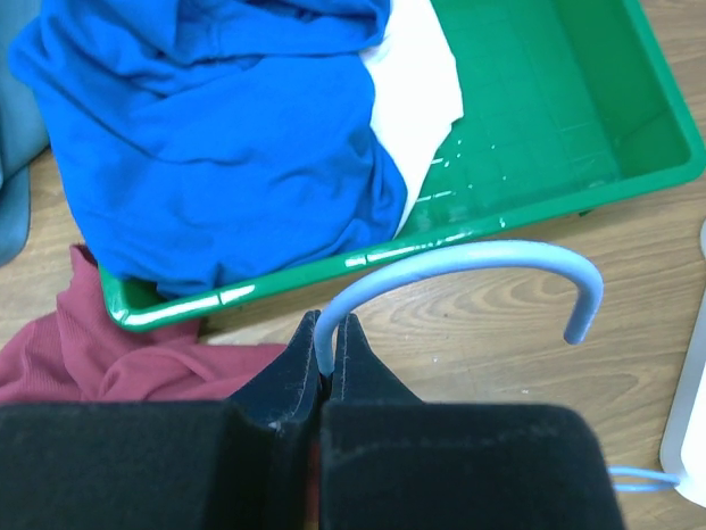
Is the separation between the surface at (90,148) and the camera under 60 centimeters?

Yes.

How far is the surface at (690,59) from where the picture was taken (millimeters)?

I'd say 360 millimeters.

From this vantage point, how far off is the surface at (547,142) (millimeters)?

Roughly 338 millimeters from the viewpoint.

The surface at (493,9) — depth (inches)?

Roughly 14.1 inches.

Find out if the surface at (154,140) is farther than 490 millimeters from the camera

No.

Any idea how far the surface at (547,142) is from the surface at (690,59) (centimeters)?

roughly 14.9 centimeters

